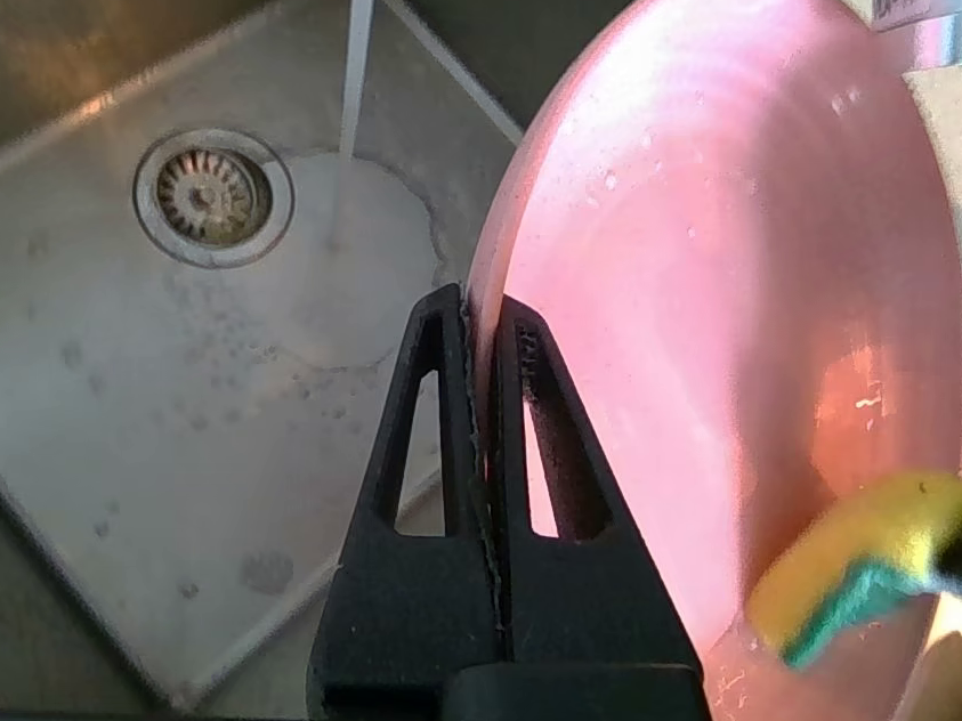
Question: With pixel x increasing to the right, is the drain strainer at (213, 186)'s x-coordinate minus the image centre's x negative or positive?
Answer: negative

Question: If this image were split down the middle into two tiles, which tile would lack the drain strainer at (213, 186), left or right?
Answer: right

